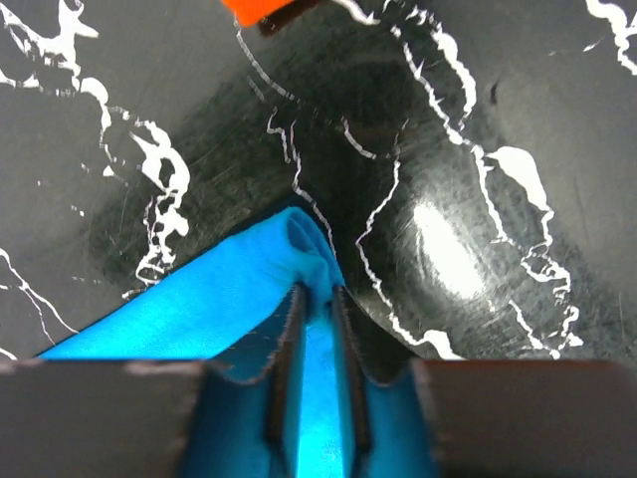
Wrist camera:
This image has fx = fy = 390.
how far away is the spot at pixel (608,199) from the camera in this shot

0.13 m

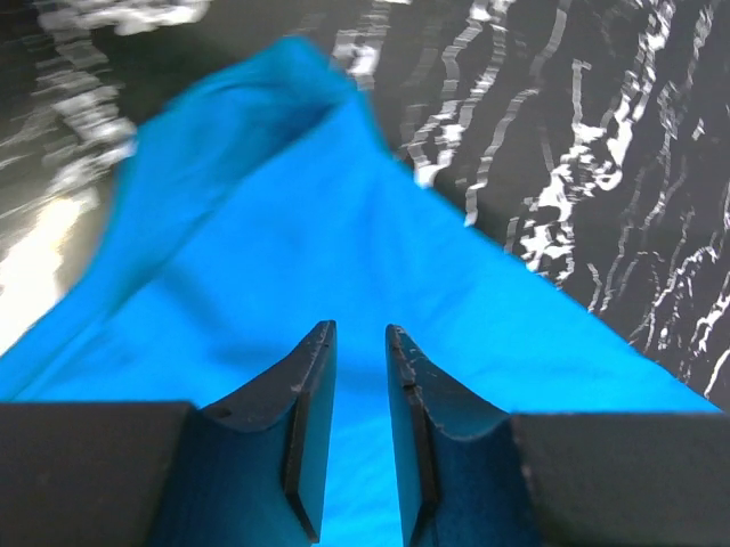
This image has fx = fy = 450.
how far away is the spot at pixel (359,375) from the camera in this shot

0.26 m

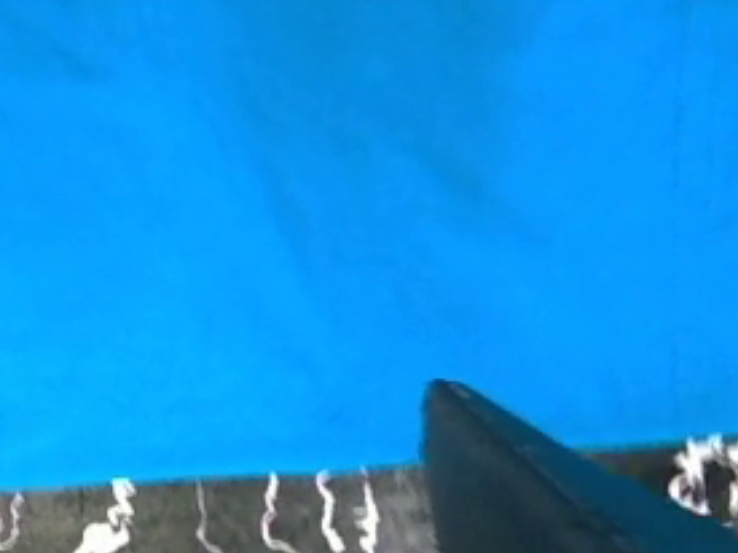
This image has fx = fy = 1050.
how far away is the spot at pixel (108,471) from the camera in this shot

0.27 m

